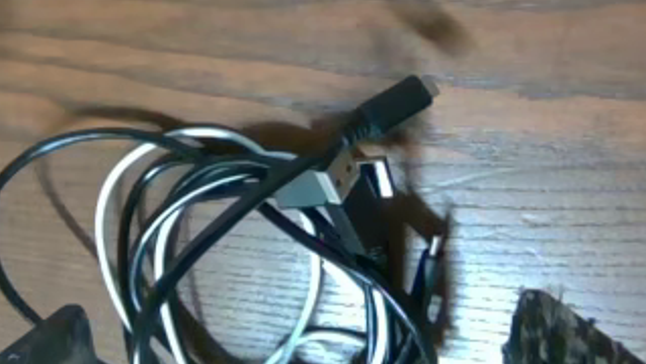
The real-world distance between the black plug at (393, 102) and pixel (572, 217) is approximately 6.4 cm.
Along the camera's viewing axis, the black plug at (393, 102) is 21.2 cm out.
The distance from the camera to pixel (264, 170) is 21.6 cm.
In this image, the depth of pixel (446, 134) is roughly 21.1 cm.
